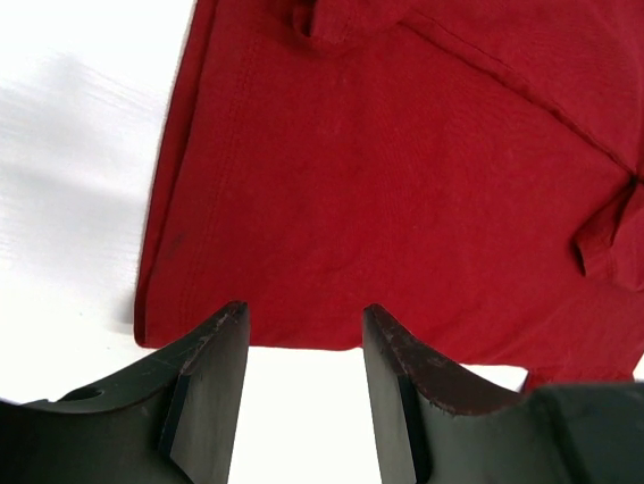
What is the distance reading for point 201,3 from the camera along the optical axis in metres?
0.191

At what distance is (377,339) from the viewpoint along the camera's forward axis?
111 millimetres

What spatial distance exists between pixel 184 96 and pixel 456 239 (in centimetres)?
20.2

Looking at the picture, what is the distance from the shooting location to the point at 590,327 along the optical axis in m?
0.453

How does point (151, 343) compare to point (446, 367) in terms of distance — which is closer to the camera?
point (446, 367)

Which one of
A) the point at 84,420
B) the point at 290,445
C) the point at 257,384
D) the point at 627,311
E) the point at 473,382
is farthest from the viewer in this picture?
the point at 627,311

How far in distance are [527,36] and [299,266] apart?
203 millimetres

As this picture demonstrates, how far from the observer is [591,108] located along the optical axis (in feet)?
1.091

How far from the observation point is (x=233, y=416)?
122 millimetres

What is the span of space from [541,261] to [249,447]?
0.275m

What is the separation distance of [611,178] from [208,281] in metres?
0.348

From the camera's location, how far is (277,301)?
0.258m

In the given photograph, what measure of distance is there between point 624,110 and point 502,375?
24.4 cm

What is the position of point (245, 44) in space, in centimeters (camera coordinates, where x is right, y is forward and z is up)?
(-3.5, 20.4, 8.9)

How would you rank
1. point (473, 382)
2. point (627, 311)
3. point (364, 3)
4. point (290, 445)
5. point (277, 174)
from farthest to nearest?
point (627, 311) > point (290, 445) > point (277, 174) > point (364, 3) > point (473, 382)

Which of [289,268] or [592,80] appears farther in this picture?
[592,80]

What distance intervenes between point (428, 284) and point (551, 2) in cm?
19.4

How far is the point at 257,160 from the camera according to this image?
22.6cm

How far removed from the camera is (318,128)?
23.7cm

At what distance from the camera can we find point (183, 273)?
0.225 meters

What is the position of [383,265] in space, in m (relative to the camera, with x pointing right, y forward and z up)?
(0.040, 0.287, -0.015)

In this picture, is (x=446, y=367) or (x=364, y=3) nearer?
(x=446, y=367)

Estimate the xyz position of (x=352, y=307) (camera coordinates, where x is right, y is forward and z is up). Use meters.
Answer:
(0.020, 0.285, -0.042)
